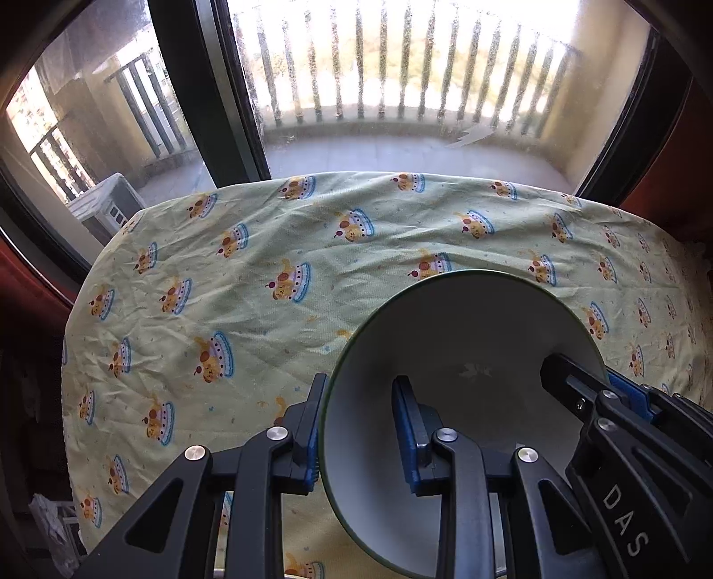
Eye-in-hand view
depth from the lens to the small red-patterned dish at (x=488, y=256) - not visible
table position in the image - (x=267, y=249)
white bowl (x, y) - (x=468, y=338)
